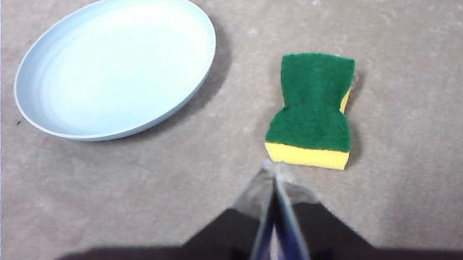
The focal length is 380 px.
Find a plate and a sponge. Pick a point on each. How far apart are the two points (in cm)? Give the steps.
Plate: pixel (120, 64), depth ≈ 40.2 cm
Sponge: pixel (308, 133), depth ≈ 29.5 cm
Offset in the image plane ≈ 20.1 cm
Depth offset = 40.2 − 29.5 = 10.7 cm
Total distance = √(offset in the image plane² + depth offset²) = √(20.1² + 10.7²) = 22.8 cm
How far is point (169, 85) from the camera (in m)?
0.38
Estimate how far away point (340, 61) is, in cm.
33.5
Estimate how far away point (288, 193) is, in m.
0.11
